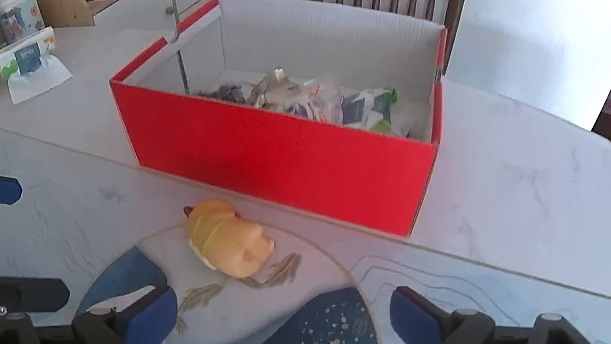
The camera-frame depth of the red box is 0.268 m.
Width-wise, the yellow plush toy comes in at 0.042 m.
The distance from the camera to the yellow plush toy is 0.256 m.
